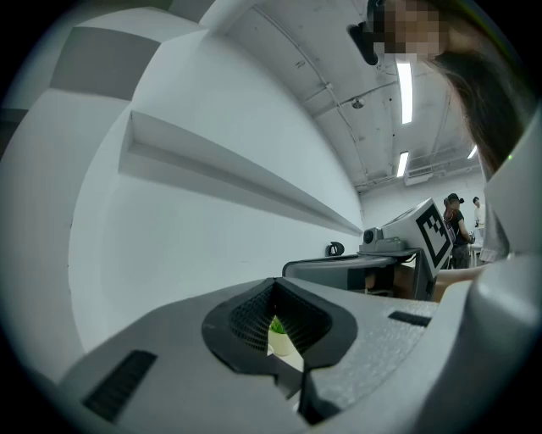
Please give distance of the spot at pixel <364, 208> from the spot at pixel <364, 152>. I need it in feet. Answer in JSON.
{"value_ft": 7.6}
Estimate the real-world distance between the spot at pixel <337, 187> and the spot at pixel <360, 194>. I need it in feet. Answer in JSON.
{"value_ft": 11.9}
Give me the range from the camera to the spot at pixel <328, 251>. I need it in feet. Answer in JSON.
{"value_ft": 4.7}
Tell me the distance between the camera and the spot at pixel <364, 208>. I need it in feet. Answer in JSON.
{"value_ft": 13.7}
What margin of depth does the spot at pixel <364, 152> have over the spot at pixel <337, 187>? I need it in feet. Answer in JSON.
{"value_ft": 3.0}
